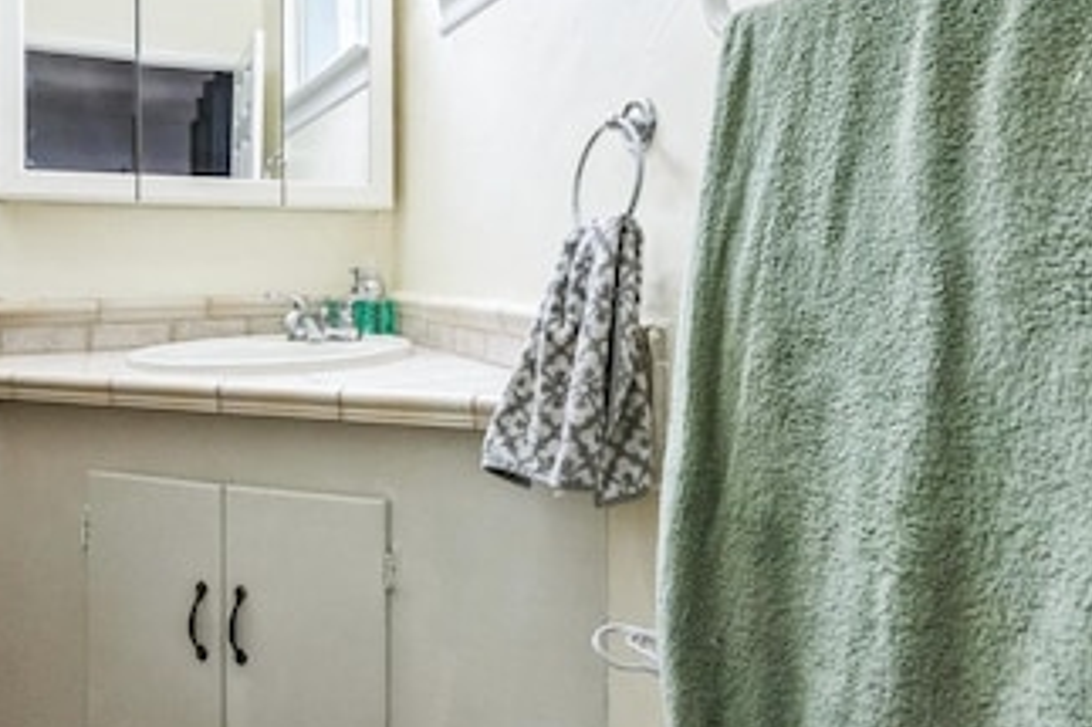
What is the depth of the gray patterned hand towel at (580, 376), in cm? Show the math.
Endpoints: (627, 214), (559, 492)
Real span ≈ 33.2 cm
Span in the image = √((627 - 559)² + (492 - 214)²) = 286 px
Focal length ≈ 830 px
Distance = focal length · real span / span in the image = 830 · 33.2 / 286 = 96.3 cm
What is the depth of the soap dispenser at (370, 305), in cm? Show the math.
Endpoints: (362, 267), (367, 336)
Real span ≈ 15.8 cm
Span in the image = √((367 - 362)² + (336 - 267)²) = 69 px
Distance = focal length · real span / span in the image = 830 · 15.8 / 69 = 190.1 cm
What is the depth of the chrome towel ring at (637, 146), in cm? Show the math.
Endpoints: (652, 102), (577, 228)
Real span ≈ 19.0 cm
Span in the image = √((652 - 577)² + (228 - 102)²) = 147 px
Distance = focal length · real span / span in the image = 830 · 19.0 / 147 = 107.3 cm
